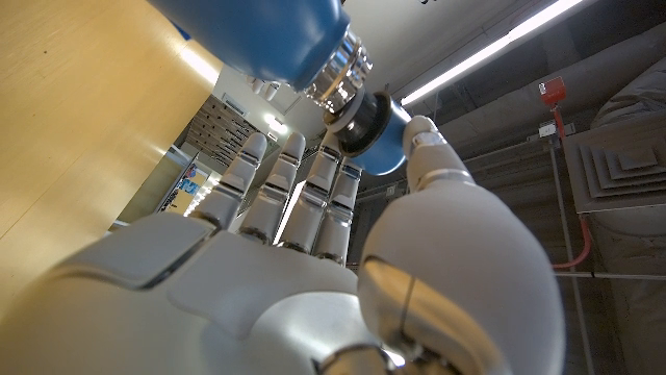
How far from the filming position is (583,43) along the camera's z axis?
2698 mm

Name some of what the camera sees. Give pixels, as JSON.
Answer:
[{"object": "blue bottle cap", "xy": [377, 132]}]

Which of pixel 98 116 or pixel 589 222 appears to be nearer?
pixel 98 116

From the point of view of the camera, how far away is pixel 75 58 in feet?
1.03

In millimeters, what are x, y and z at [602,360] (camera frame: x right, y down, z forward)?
(1979, 1121, 1671)

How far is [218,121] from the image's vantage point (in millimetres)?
5308

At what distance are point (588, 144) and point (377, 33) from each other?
297.1 cm

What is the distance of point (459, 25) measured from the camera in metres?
3.12

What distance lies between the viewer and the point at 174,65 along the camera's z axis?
24.52 inches

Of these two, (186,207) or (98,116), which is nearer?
(98,116)

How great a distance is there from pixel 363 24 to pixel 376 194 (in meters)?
2.30

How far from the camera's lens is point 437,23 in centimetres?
316.1

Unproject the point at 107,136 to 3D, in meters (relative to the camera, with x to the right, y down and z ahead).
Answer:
(-0.498, -0.117, 0.519)

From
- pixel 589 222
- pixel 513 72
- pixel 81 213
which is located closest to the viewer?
pixel 81 213

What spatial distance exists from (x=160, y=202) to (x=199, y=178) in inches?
30.28

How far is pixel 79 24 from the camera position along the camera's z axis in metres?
0.29

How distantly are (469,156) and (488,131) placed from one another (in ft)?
1.50

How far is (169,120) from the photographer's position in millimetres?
877
